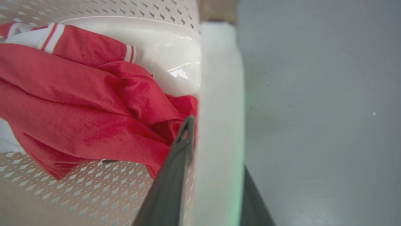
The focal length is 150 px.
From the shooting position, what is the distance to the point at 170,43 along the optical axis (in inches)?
7.85
